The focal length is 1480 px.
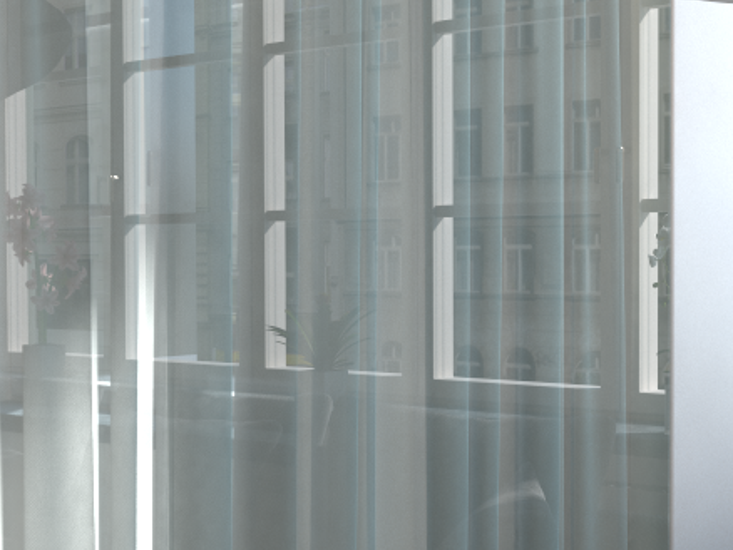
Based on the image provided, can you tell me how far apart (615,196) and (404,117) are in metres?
0.58

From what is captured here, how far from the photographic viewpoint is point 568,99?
2437 millimetres

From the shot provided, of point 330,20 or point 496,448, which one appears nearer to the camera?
point 330,20

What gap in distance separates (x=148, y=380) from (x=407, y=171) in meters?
0.55

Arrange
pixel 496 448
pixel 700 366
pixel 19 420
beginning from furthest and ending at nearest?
pixel 700 366 > pixel 496 448 > pixel 19 420

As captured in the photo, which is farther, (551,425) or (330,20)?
(551,425)

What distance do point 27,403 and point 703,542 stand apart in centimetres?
158

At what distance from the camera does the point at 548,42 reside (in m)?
2.39

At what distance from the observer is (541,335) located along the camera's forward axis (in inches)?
93.8

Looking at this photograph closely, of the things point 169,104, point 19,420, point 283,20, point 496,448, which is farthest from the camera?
point 496,448

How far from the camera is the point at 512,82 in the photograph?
2319mm

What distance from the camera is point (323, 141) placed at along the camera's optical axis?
2.00 metres

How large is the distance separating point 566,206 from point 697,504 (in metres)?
0.71

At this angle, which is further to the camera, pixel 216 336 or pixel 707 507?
pixel 707 507

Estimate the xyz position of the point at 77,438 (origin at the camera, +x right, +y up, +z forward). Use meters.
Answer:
(-0.33, -0.19, 1.69)

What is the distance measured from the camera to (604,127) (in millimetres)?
2521

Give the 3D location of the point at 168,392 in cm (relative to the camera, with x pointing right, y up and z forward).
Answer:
(-24, -14, 179)

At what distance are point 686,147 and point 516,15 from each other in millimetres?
573

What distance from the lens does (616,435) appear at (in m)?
2.56

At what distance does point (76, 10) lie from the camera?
5.53ft

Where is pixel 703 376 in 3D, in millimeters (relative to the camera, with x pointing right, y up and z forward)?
(641, -194, 2790)

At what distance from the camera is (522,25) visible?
2339mm

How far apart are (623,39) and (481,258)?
56 cm
